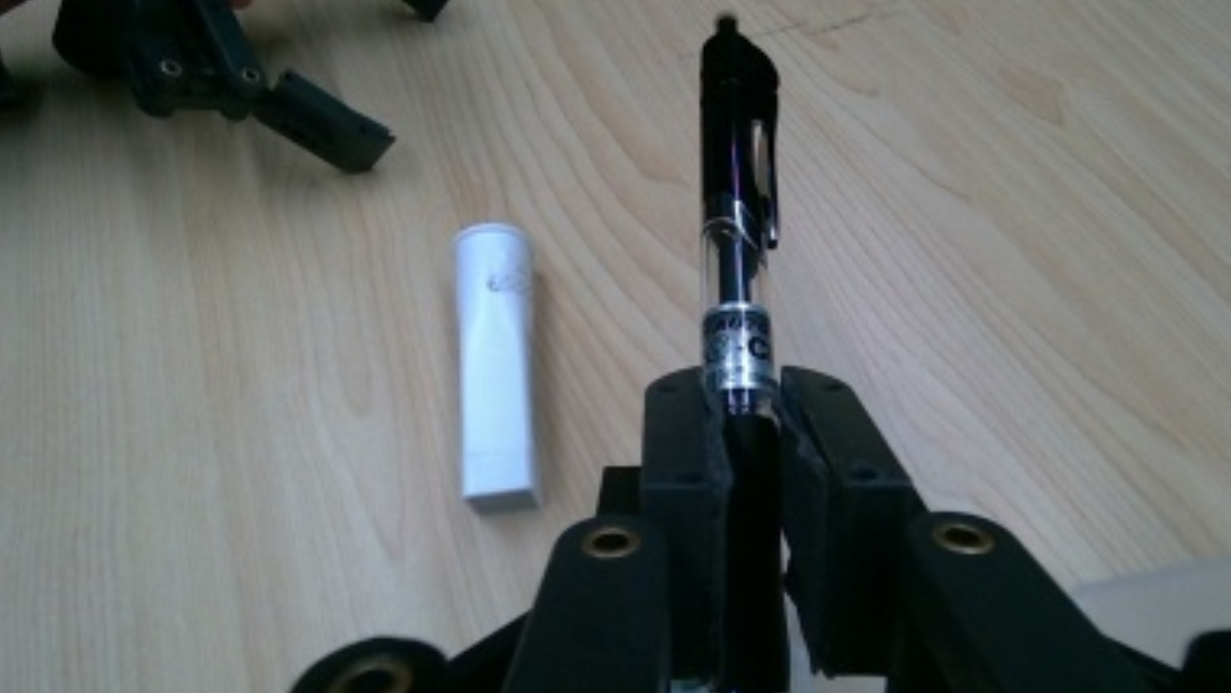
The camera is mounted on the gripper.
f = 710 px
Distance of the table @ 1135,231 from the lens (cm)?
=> 26.3
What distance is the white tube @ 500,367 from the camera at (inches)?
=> 8.0
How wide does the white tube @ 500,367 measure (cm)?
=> 1.9
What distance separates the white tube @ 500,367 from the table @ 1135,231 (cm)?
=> 23.6
